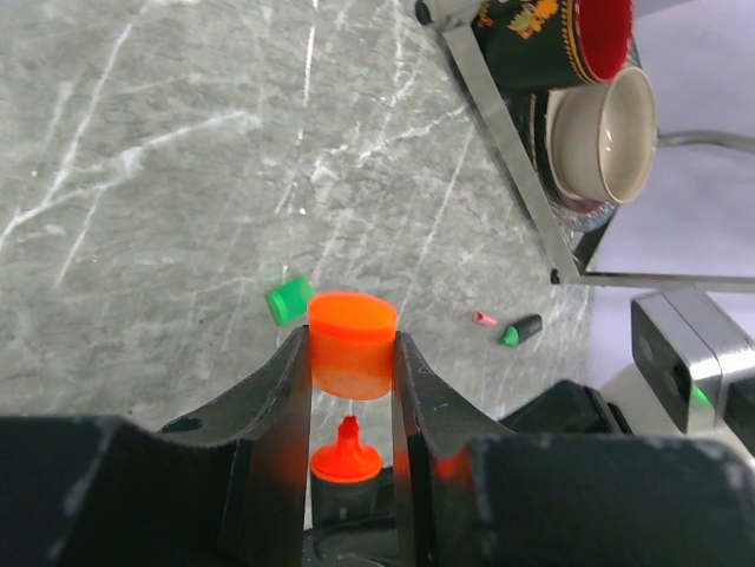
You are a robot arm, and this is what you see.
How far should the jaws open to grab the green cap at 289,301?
~3.6 cm.
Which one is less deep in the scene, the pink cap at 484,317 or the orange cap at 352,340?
The orange cap.
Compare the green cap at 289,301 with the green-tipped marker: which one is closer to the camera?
The green cap.
